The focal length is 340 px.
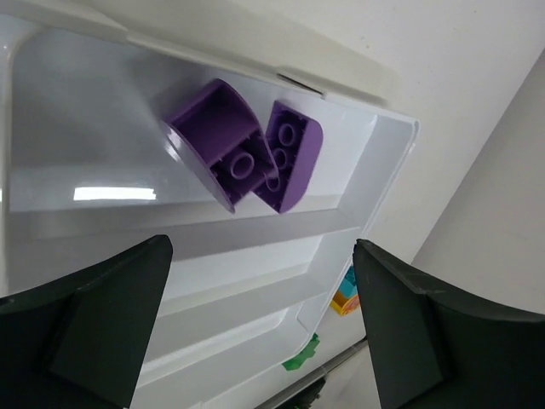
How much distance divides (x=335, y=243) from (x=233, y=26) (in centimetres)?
22.4

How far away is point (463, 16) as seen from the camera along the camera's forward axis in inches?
11.72

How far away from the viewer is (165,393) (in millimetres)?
280

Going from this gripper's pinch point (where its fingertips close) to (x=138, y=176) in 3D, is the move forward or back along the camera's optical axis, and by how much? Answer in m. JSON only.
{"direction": "forward", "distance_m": 0.022}

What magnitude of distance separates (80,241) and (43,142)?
0.056 metres

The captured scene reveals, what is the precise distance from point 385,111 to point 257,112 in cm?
8.4

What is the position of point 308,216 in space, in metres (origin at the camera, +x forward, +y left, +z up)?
(0.292, -0.031, -0.008)

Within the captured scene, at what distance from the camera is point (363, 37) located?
0.228 meters

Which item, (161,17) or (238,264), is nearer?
(161,17)

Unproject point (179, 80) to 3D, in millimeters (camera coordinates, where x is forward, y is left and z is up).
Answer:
(158, 44, 60)

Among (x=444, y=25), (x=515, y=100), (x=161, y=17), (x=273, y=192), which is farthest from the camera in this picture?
(x=515, y=100)

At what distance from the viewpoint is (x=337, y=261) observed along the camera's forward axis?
331mm

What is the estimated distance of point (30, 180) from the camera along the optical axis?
139 mm

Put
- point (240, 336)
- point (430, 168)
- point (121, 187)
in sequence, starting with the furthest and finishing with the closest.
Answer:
point (430, 168) > point (240, 336) > point (121, 187)

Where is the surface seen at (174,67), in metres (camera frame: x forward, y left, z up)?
(0.154, 0.045, 0.065)

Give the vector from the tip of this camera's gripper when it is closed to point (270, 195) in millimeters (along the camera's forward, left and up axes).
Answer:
(71, -5, 25)

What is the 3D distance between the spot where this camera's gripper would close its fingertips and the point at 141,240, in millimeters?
83

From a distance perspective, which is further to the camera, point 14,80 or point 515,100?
point 515,100

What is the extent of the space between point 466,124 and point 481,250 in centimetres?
30.0

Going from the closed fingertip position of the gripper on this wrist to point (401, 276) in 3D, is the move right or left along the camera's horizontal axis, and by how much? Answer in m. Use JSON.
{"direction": "right", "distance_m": 0.044}

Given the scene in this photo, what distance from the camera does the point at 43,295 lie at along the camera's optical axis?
81 millimetres

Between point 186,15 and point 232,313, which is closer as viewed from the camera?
point 186,15

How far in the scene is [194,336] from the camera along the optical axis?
0.240m

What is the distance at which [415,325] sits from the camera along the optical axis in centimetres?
8.4

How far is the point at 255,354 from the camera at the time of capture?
34.5cm

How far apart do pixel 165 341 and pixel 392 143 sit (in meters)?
0.235

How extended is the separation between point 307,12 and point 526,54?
436 millimetres
